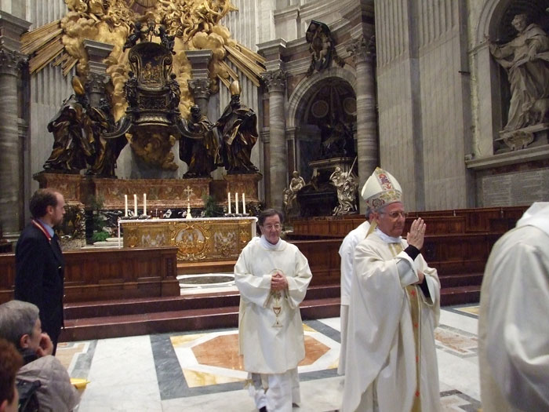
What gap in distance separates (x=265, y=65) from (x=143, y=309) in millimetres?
14167

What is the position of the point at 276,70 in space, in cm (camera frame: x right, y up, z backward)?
(8, 531, -1822)

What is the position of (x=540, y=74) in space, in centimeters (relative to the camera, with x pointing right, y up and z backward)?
(572, 281, -1000)

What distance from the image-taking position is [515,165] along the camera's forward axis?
10117mm

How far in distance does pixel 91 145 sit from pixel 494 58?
1147 cm

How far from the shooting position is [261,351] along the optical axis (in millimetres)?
3322

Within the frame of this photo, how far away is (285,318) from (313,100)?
1590 cm

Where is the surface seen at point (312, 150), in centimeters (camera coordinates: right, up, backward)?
(154, 226, -1891)

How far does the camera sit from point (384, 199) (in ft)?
8.86

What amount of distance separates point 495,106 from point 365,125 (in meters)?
4.66

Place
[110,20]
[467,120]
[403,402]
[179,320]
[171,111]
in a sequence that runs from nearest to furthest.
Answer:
[403,402], [179,320], [467,120], [171,111], [110,20]

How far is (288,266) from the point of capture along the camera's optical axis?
11.6 ft

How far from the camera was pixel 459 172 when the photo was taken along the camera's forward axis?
36.8ft

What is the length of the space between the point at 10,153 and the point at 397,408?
50.5 ft

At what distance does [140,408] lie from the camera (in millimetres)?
3496

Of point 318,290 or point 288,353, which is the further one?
point 318,290

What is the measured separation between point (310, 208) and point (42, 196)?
46.7ft

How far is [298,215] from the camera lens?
1714cm

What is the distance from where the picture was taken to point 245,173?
1489cm

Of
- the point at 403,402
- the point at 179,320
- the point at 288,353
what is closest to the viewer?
the point at 403,402

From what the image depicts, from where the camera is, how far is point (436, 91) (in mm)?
12016

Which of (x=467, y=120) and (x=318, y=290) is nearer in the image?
(x=318, y=290)

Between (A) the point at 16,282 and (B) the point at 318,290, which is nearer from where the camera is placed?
(A) the point at 16,282
